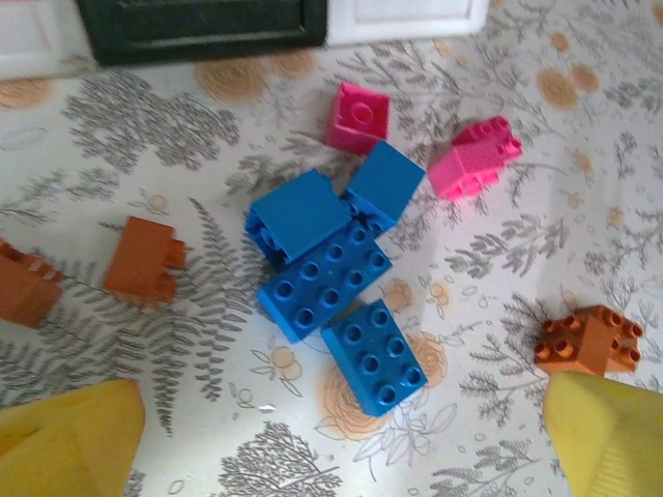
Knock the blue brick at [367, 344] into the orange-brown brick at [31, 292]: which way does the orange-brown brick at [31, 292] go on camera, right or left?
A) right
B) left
B
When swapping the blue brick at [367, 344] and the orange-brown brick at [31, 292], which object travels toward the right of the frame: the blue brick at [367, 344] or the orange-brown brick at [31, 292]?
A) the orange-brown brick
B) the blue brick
A
